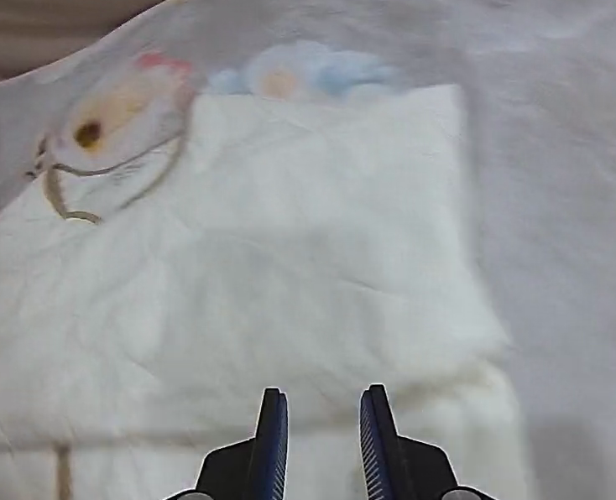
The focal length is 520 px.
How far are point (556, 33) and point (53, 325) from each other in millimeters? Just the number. 435
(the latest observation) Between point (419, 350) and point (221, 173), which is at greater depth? point (221, 173)
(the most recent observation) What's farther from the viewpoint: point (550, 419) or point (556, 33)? point (556, 33)
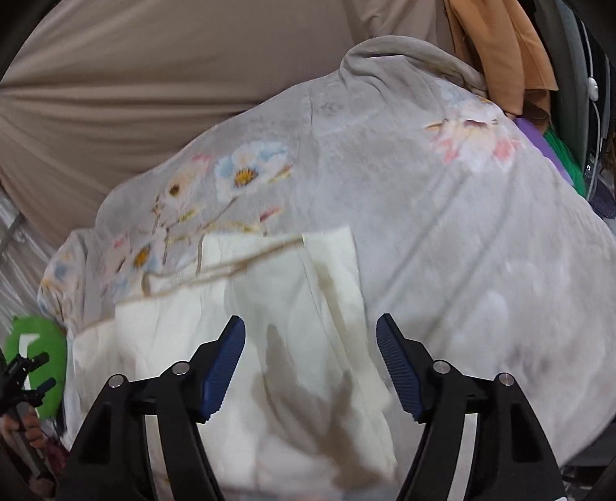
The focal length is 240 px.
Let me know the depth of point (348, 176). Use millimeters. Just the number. 355
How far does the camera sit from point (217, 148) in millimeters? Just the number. 529
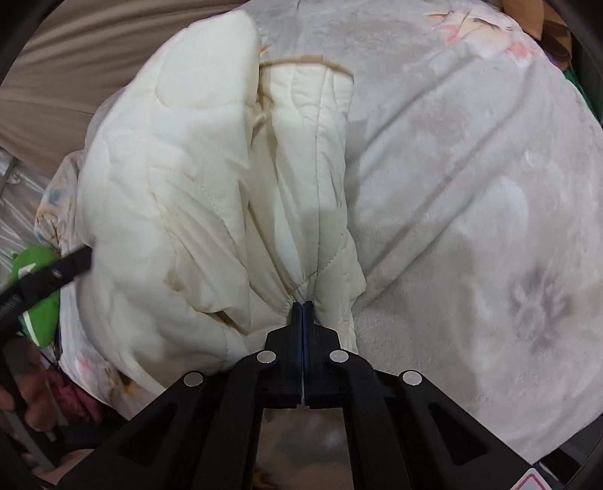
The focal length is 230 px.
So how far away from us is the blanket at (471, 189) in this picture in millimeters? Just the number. 122
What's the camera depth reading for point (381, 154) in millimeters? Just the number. 152
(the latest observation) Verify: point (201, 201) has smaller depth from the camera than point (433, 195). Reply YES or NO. YES
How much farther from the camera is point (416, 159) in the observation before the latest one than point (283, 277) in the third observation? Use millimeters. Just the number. 210
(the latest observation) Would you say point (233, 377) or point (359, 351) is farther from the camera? point (359, 351)
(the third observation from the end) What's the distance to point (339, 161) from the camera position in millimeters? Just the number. 312
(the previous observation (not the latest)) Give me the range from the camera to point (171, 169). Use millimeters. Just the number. 595
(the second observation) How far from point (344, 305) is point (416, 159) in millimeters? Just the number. 251
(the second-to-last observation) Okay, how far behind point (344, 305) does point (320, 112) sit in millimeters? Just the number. 228
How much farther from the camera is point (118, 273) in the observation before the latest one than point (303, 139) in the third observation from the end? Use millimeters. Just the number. 155
